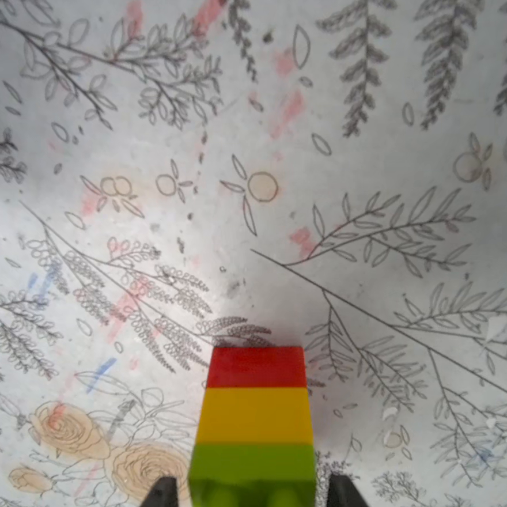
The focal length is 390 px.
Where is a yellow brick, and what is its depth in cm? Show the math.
Position in the image: (248, 414)
Endpoints: (201, 415), (309, 415)
Apparent size = 309 - 201 = 108 px
True size ≈ 3.1 cm
Distance = focal length * true size / apparent size = 390 * 3.1 / 108 = 11.2 cm
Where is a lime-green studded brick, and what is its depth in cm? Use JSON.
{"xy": [252, 484], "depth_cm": 9.3}
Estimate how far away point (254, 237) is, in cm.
11.7
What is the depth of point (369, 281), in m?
0.122
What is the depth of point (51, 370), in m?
0.144
